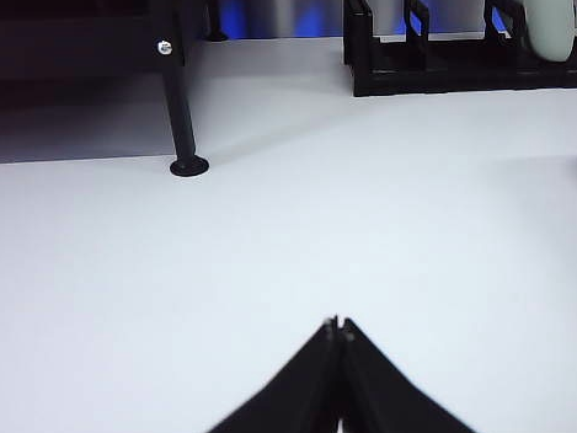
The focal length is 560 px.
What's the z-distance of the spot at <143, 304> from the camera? 306 millimetres
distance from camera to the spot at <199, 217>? 376 millimetres
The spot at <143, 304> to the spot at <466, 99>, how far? 376 millimetres
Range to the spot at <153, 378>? 263 millimetres
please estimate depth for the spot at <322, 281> 313 millimetres
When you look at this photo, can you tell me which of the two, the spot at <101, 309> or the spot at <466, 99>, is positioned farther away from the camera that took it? the spot at <466, 99>
